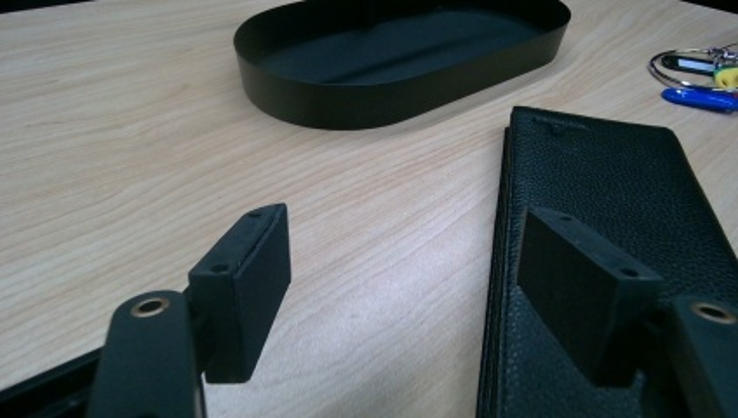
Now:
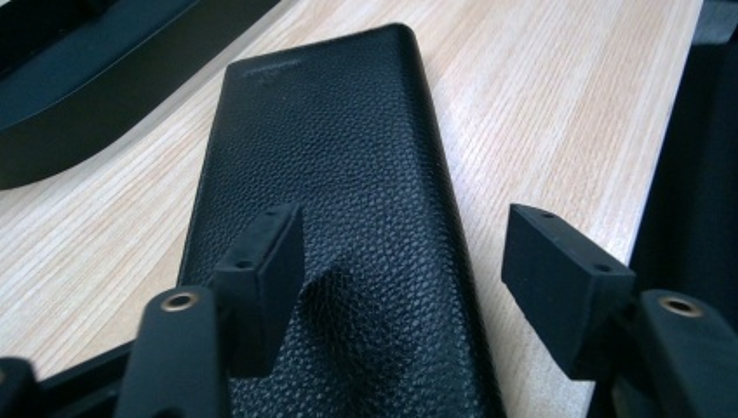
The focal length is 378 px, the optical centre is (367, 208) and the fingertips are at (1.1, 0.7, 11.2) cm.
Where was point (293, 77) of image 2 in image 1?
[580, 136]
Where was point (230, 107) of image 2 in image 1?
[523, 137]
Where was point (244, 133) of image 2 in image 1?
[540, 161]
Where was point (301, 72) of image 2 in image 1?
[586, 135]
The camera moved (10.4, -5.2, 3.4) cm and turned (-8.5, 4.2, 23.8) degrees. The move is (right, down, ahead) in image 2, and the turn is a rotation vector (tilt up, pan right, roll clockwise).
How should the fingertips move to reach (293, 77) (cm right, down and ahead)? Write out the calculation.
In image 1: (580, 136)
Lens distortion: small
Corrected for the turn = (580, 136) rotated by (8.5, -4.2, -23.8) degrees = (497, 3)
Disparity in x = 497 - 293 = 204 px
Pixels from centre = 497 - 367 = 130 px
Depth = (focal length × move right - pixels from centre × move ahead) / disparity = (378 × 10.4 - 130 × 3.4) / 204 = (3931.2 - 442) / 204 = 3489.2 / 204 = 17.1 cm
Right of the camera = (x - centre x) × depth / focal length = (293 - 367) × 17.1 / 378 = -3.3 cm
Down from the camera = (y - centre y) × depth / focal length = (77 - 208) × 17.1 / 378 = -5.9 cm
Offset = (right, down, depth) - fingertips = (-3.3, -5.9, 17.1) - (1.1, 0.7, 11.2) = (-4.4, -6.6, 5.9) cm
Between the fingers? no
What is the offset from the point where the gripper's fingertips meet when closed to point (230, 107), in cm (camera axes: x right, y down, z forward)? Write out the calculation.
In image 1: (523, 137)
Lens distortion: small
Corrected for the turn = (523, 137) rotated by (8.5, -4.2, -23.8) degrees = (445, 27)
Disparity in x = 445 - 230 = 215 px
Pixels from centre = 445 - 367 = 78 px
Depth = (focal length × move right - pixels from centre × move ahead) / disparity = (378 × 10.4 - 78 × 3.4) / 215 = (3931.2 - 265.2) / 215 = 3666 / 215 = 17.1 cm
Right of the camera = (x - centre x) × depth / focal length = (230 - 367) × 17.1 / 378 = -6.2 cm
Down from the camera = (y - centre y) × depth / focal length = (107 - 208) × 17.1 / 378 = -4.6 cm
Offset = (right, down, depth) - fingertips = (-6.2, -4.6, 17.1) - (1.1, 0.7, 11.2) = (-7.3, -5.3, 5.9) cm
Between the fingers? no
